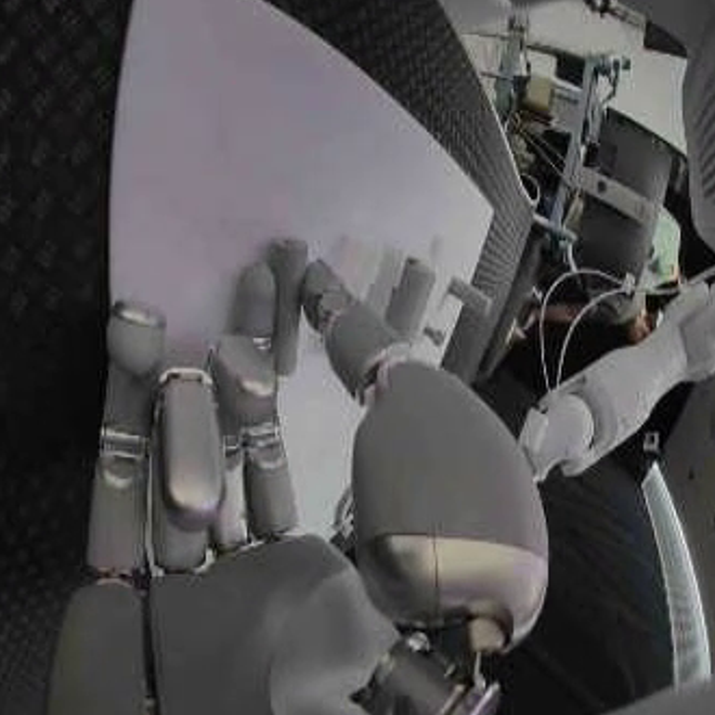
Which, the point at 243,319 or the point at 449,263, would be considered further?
the point at 449,263

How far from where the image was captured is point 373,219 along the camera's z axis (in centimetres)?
16.2

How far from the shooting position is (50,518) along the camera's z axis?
0.072 metres

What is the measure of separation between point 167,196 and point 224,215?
0.074 feet

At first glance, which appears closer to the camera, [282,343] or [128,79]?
[128,79]

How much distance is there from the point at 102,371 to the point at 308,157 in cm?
10.9

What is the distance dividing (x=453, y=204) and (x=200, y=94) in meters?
0.217

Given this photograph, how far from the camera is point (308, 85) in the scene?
0.098m

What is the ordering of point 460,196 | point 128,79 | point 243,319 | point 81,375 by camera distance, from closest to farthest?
point 128,79, point 81,375, point 243,319, point 460,196

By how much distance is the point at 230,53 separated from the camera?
0.232 feet

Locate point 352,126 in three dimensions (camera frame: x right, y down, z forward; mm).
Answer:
(1, -88, 123)

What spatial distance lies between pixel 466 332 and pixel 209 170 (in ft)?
1.497

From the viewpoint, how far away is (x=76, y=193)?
0.054m

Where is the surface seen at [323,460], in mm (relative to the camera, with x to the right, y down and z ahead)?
(-27, 70, 239)

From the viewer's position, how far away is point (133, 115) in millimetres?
56

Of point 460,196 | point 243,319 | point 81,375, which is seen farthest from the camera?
point 460,196

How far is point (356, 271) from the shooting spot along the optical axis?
0.169m

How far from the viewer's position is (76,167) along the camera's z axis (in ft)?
0.168

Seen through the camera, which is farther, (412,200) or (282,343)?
(412,200)

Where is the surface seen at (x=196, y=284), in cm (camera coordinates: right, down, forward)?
(-5.9, -2.2, 9.5)

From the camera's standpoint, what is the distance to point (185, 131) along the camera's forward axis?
0.071 m

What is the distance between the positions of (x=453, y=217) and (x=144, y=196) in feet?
0.795

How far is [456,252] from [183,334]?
0.259 metres
